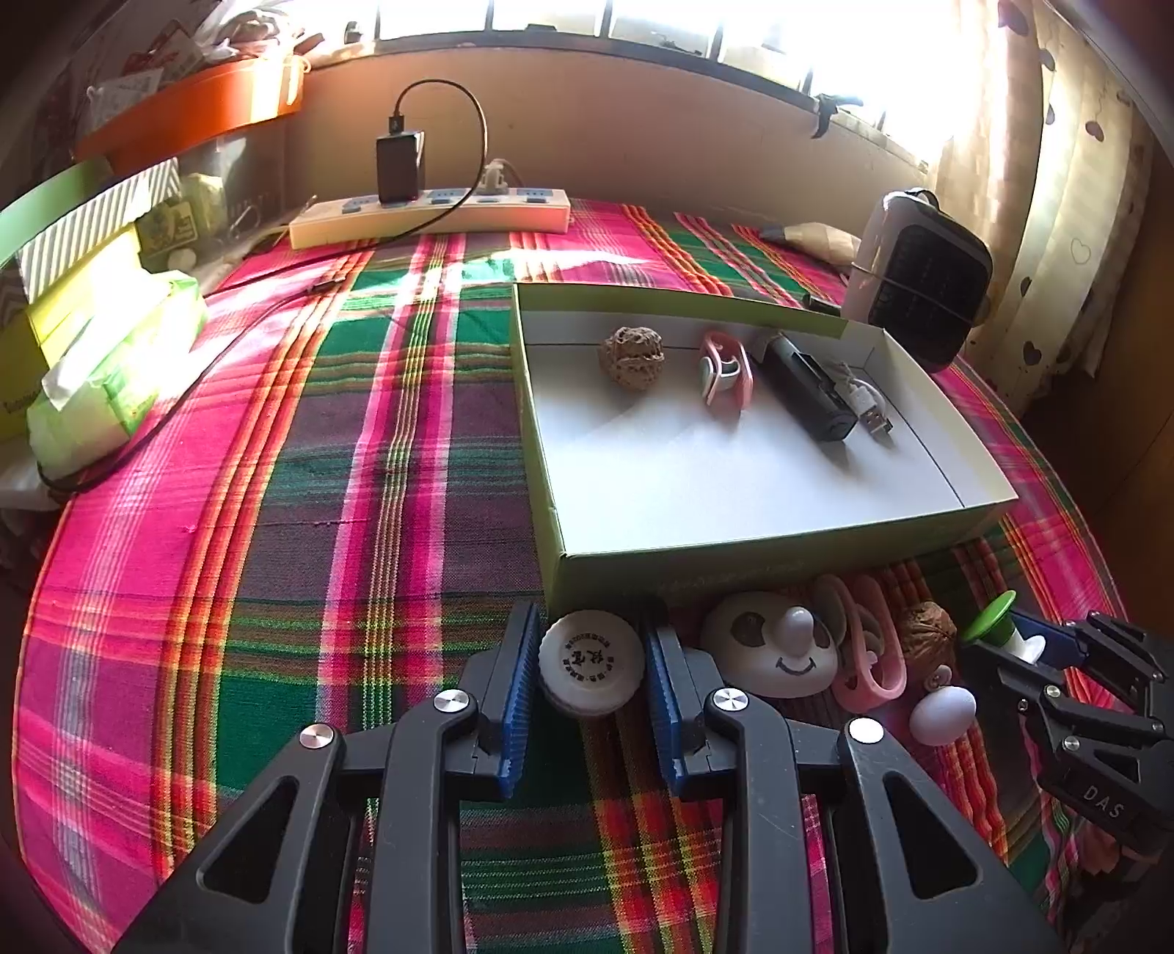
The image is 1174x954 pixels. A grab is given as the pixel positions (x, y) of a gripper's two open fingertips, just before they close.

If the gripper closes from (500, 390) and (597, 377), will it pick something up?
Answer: No

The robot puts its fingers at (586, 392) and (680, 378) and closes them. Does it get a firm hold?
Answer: Yes

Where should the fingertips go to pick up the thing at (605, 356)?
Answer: [[586, 385], [674, 380]]

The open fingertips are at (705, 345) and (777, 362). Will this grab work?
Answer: No

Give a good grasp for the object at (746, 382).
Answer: [[674, 371], [757, 387]]

